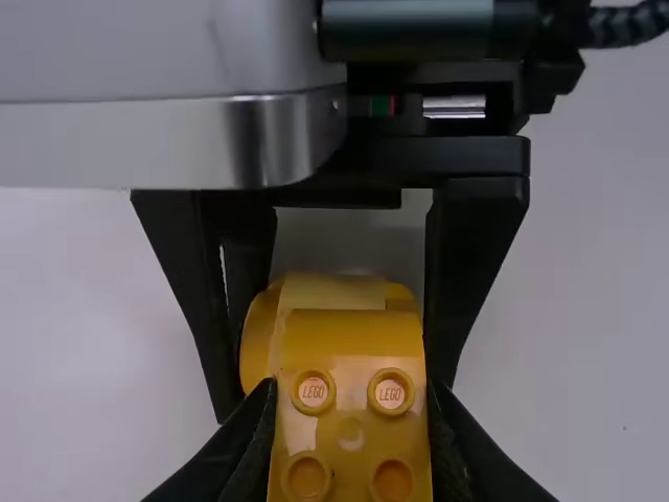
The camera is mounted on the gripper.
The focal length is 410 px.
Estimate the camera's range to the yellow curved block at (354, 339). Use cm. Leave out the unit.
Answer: 9.4
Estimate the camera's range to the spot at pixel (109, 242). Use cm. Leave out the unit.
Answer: 18.3
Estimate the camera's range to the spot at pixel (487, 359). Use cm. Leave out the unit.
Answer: 14.9
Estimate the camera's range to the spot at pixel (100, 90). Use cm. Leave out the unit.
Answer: 4.5
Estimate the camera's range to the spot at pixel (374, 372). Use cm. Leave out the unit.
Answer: 8.9
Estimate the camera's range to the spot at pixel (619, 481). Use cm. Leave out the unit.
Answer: 12.9
